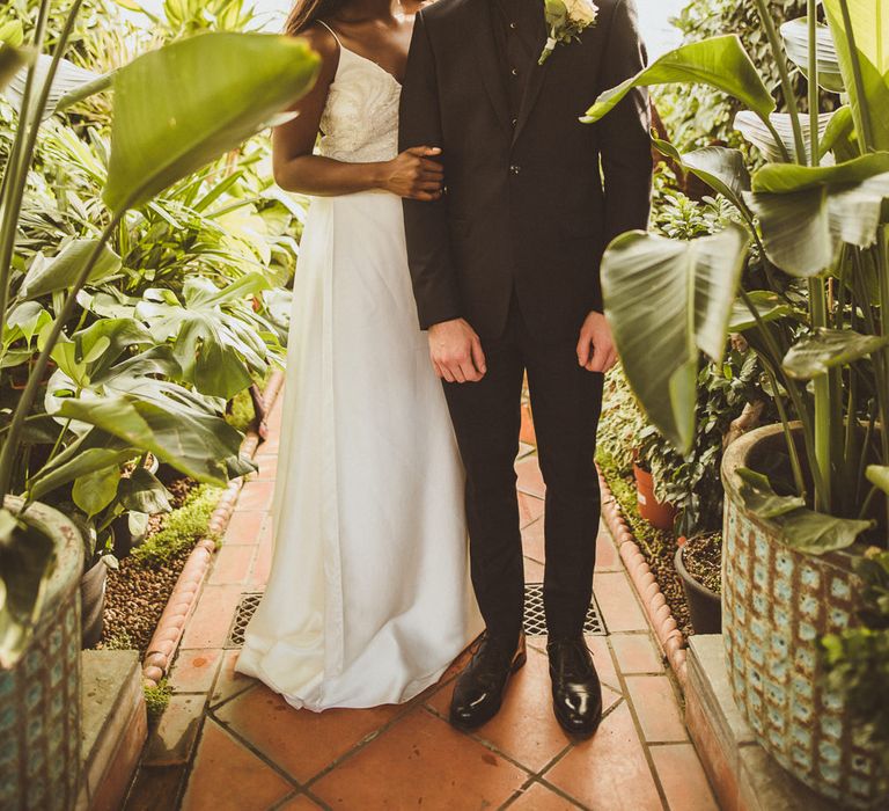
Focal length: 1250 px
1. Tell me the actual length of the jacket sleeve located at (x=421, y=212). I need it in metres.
I'd guess 0.605 m.
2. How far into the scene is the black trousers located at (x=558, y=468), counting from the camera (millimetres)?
2562 mm, roughly.
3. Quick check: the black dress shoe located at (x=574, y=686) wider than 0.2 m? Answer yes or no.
No
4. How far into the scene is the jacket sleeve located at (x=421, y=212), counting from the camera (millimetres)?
Estimated at 2452 mm.
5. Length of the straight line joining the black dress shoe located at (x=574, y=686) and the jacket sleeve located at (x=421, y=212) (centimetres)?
Around 103.6 cm.
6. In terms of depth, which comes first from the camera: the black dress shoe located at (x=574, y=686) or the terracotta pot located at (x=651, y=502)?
The closer one is the black dress shoe.
